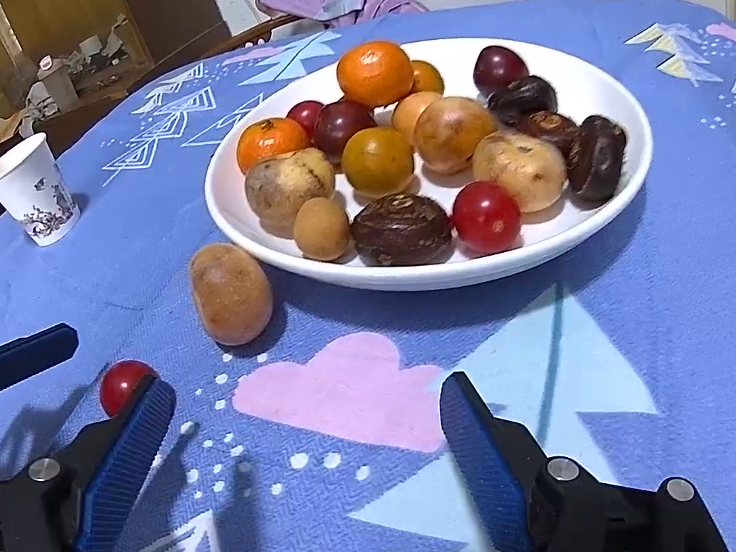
Along the camera's viewing axis, the bowl at 622,198 is 0.14 m out.
The vector from the brown fruit at 231,293 to the bowl at 622,198 has a length of 0.16 m.
The brown fruit at 231,293 has a width of 0.03 m.
